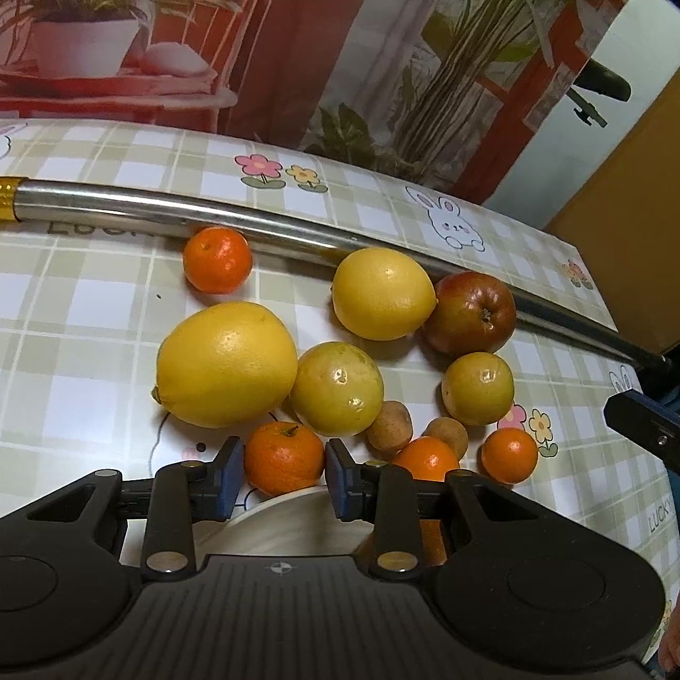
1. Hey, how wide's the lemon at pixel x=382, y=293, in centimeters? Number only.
6.2
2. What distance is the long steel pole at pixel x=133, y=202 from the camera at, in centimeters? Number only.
21.5
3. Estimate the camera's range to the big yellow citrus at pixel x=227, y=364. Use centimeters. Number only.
15.8
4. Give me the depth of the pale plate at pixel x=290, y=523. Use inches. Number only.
6.2
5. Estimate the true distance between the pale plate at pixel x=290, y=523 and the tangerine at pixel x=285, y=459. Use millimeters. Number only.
30
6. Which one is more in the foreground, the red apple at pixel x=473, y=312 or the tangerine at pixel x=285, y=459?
tangerine
